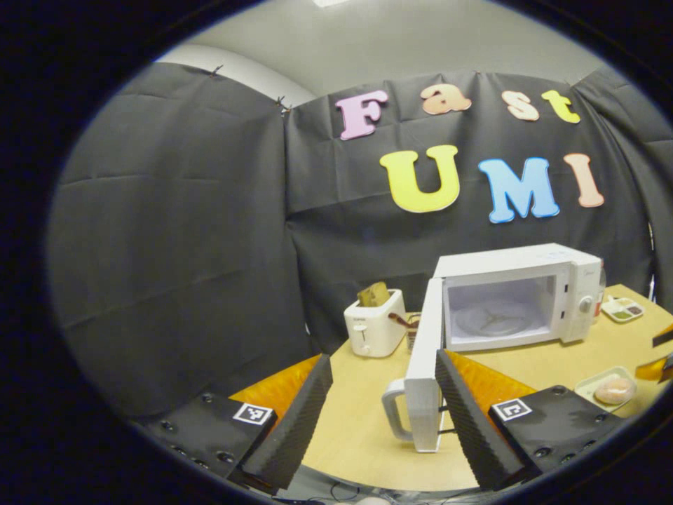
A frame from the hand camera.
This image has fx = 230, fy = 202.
Estimate the real-world distance between pixel [427, 311] and pixel [297, 214]. -> ~88.4 centimeters
What's the range from the camera to pixel [393, 143]? -> ~92.3 centimeters
Give me the range from the camera to pixel [209, 154]. -> ~74.7 centimeters
From where this photo was taken, how far away is pixel [427, 311]? -> ~29.3 centimeters
Compare the depth of pixel [297, 214] and pixel [274, 396]; which is closer to the camera? -> pixel [274, 396]
Please tell me the depth of pixel [295, 249] as seen from the camera. -> ~106.8 centimeters
